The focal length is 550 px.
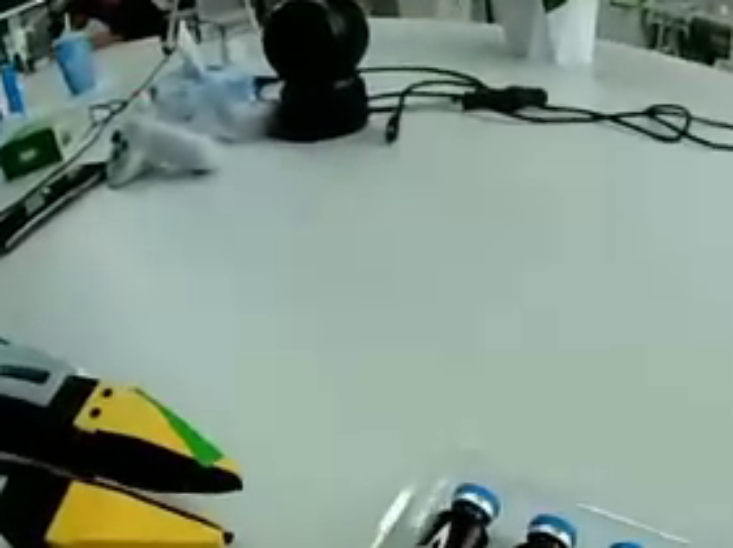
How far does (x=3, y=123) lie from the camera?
0.845 metres

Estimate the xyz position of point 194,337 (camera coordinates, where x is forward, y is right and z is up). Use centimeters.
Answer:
(26.2, -8.5, -2.9)

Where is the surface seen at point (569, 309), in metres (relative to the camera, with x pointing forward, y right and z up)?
(0.251, 0.096, -0.014)

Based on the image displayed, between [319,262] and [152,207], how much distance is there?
19.0 centimetres

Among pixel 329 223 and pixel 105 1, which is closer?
pixel 329 223

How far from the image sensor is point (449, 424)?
0.197 m

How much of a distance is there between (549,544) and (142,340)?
21.8cm

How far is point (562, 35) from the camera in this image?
2.413ft

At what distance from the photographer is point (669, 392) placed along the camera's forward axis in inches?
7.80

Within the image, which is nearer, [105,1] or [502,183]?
[502,183]

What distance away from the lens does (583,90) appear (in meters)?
0.614

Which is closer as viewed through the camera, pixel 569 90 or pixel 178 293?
pixel 178 293

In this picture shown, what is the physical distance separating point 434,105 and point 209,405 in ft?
1.440

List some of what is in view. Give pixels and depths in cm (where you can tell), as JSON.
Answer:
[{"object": "white table", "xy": [569, 298], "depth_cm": 25.8}, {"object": "clear plastic tray", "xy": [413, 533]}]

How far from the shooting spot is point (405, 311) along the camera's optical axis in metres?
0.260

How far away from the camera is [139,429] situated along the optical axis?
0.487 ft

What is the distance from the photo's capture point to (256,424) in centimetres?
20.8

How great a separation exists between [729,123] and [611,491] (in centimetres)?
54.1
